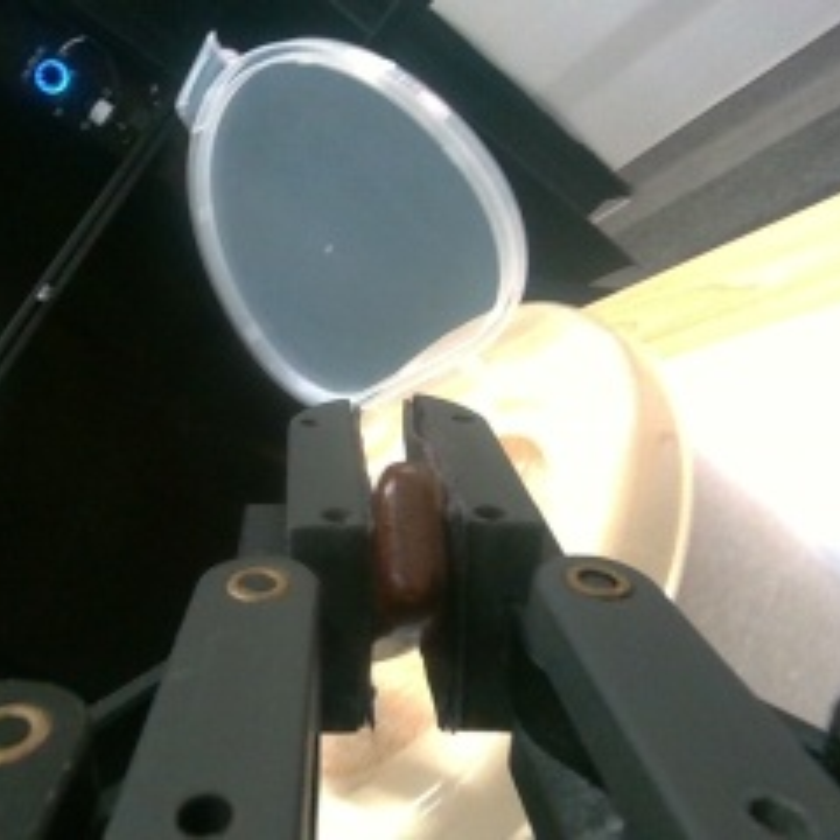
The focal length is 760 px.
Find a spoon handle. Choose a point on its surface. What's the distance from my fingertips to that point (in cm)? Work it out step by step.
Where the fingertips would meet: pixel (373, 463), depth: about 11.2 cm
Spoon handle: pixel (407, 533), depth: about 8.7 cm
Forward = object depth - fingertip depth = 8.7 - 11.2 = -2.5 cm
Right of the fingertips: about 0.2 cm
Down from the fingertips: about 0.7 cm
Distance = sqrt(forward^2 + right^2 + down^2) = sqrt((-2.5)^2 + 0.2^2 + 0.7^2) = 2.6 cm
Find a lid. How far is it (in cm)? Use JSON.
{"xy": [355, 236], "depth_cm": 27.0}
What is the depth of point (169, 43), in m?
1.418
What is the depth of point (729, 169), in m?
1.669
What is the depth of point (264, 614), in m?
0.067
